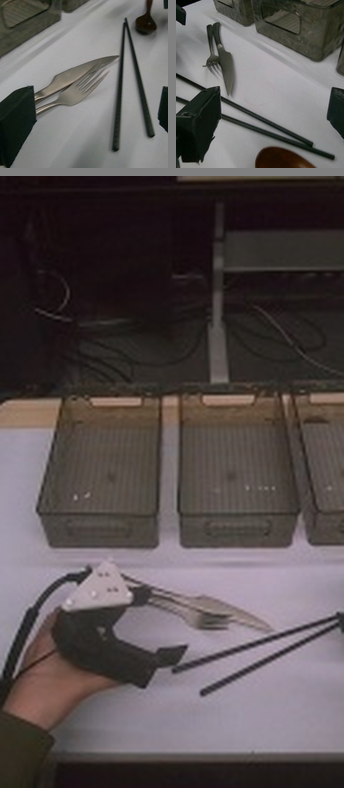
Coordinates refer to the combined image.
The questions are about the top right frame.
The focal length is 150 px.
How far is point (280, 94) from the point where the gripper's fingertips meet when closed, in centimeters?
7.6

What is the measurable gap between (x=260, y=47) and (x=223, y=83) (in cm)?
9.3

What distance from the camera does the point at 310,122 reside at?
0.509 ft

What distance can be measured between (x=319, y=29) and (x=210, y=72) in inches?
6.53

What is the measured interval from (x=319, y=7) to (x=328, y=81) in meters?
0.086

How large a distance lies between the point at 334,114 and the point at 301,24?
145 mm

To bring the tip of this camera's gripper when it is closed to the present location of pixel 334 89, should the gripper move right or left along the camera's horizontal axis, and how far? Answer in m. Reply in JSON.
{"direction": "right", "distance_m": 0.036}

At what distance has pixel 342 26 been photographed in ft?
0.655

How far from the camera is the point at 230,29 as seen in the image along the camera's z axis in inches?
12.92

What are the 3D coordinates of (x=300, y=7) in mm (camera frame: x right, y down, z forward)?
(49, -92, 184)

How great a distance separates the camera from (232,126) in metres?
0.167

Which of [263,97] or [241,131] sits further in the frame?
[263,97]

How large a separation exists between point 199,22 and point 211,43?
0.435 ft

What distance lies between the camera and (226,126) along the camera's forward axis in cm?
16.9

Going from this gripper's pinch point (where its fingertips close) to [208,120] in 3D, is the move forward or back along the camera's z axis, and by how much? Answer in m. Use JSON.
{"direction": "back", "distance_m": 0.039}

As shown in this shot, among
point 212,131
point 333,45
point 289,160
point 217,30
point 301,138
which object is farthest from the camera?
point 217,30

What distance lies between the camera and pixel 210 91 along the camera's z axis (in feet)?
0.277

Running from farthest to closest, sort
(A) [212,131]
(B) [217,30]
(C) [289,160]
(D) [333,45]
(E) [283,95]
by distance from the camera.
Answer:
(B) [217,30] > (D) [333,45] > (E) [283,95] > (C) [289,160] > (A) [212,131]

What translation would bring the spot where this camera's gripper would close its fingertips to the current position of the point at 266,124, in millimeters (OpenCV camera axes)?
(-1, 36, 50)

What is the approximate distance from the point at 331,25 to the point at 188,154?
193 millimetres

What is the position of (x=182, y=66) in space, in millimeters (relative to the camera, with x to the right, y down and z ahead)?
(-134, -30, 262)

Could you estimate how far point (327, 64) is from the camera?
0.685ft

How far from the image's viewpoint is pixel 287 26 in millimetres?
289

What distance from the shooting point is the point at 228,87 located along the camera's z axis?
0.662 ft

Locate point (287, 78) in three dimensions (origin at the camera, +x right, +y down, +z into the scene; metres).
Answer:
(0.037, -0.008, 0.203)

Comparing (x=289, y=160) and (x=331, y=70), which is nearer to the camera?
(x=289, y=160)

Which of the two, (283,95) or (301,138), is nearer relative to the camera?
(301,138)
